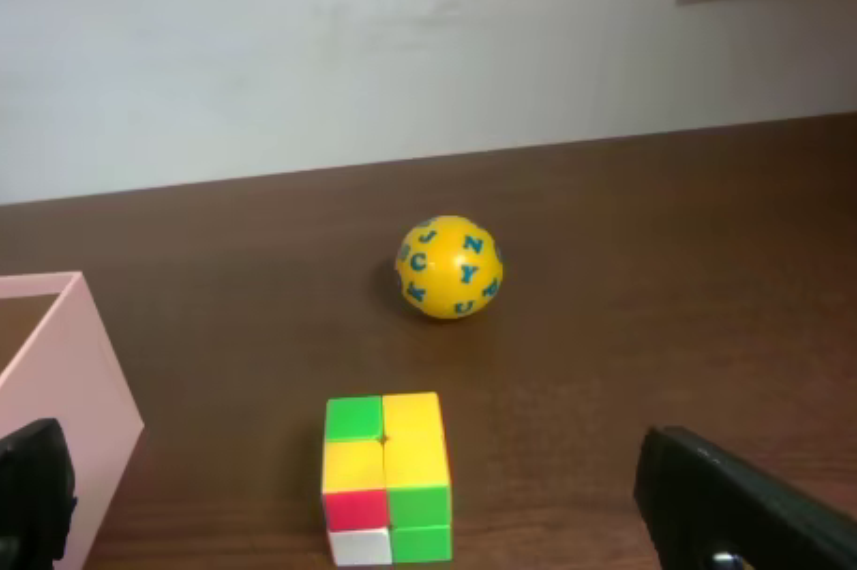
Sorting objects by depth in ascending order, with depth measured from the camera, which comes last, the colour cube @ (x=387, y=473) or the ball @ (x=449, y=257)?
Answer:
the ball
Which of the colour cube @ (x=387, y=473) or the ball @ (x=449, y=257) could a straight wire from the camera reach only using the longer length?
Answer:
the ball
Starting a slow upward pan at the bottom of the picture, which would a viewer see before the other: the ball @ (x=449, y=257) or the colour cube @ (x=387, y=473)?
Answer:
the colour cube
In pixel coordinates where y counts downward from the top row, which of the ball @ (x=449, y=257) or the colour cube @ (x=387, y=473) has the larger y value?
Answer:
the colour cube
